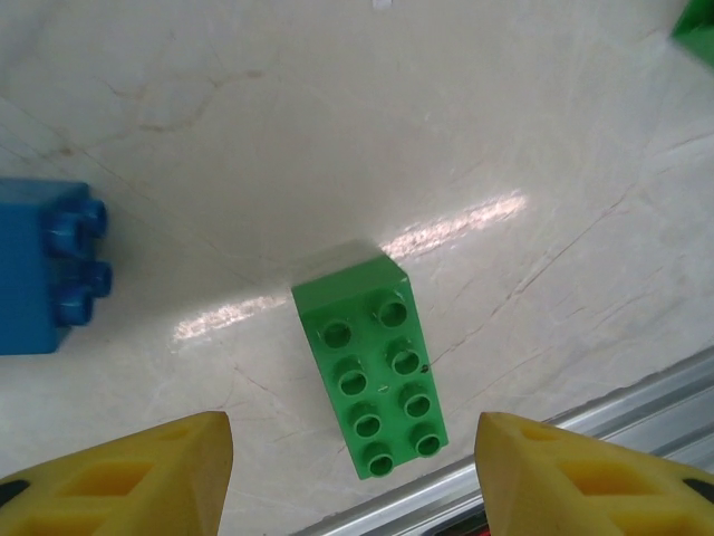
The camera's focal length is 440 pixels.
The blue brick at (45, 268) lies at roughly nine centimetres from the camera.
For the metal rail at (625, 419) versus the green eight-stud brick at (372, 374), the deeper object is the metal rail.
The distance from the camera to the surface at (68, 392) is thirteen centimetres.
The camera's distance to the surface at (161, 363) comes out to thirteen centimetres.
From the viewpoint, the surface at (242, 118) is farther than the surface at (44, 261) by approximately three centimetres.
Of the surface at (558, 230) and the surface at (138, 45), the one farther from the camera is the surface at (558, 230).
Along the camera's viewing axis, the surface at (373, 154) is thirteen centimetres out.
